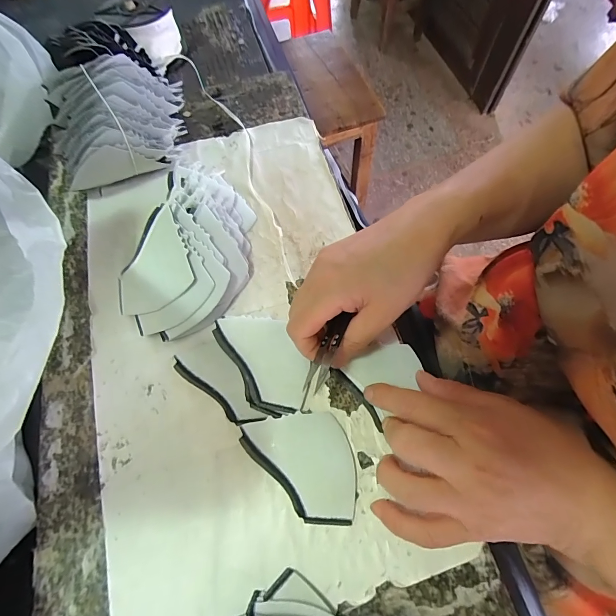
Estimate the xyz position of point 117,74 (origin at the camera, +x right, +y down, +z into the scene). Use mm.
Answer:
(-180, -219, 329)

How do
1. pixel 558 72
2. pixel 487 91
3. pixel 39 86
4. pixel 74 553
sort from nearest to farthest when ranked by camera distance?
pixel 74 553
pixel 39 86
pixel 487 91
pixel 558 72

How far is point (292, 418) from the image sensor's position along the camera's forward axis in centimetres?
26.7

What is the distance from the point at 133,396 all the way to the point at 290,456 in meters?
0.136

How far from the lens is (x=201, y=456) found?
0.261 metres

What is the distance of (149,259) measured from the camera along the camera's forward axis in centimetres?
29.0

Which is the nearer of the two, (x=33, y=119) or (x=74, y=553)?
(x=74, y=553)

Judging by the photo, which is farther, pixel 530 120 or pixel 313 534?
pixel 530 120

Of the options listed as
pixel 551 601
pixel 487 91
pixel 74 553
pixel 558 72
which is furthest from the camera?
pixel 558 72

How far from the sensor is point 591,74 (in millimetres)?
260

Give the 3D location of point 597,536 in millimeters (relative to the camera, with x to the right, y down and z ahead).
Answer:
(161, 127, 195)

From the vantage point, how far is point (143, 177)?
0.375 m

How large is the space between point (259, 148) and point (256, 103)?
0.075 m

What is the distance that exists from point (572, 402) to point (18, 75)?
1.842 ft

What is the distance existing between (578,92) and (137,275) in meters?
0.375

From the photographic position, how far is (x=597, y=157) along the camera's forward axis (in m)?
0.262

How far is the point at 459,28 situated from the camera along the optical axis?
4.930 ft

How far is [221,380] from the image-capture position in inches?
11.22

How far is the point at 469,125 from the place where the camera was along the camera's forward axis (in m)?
1.471

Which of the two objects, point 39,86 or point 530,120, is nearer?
point 39,86

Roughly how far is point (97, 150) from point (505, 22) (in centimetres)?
152.2

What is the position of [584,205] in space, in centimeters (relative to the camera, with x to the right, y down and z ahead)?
(17.9, -6.6, 22.6)

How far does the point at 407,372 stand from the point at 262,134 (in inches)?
12.13
